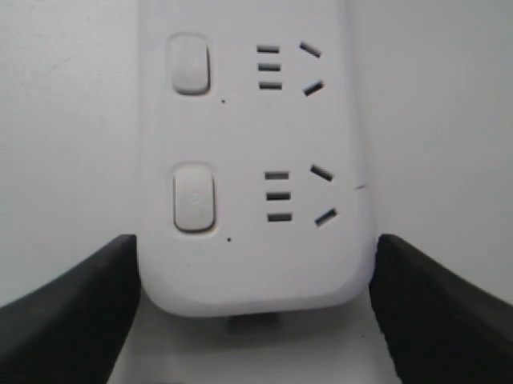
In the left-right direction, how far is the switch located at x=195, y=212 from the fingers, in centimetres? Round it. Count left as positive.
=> +2
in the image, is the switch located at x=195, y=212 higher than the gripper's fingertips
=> yes
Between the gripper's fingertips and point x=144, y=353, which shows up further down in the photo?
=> point x=144, y=353
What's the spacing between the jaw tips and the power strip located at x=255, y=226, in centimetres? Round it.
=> 2
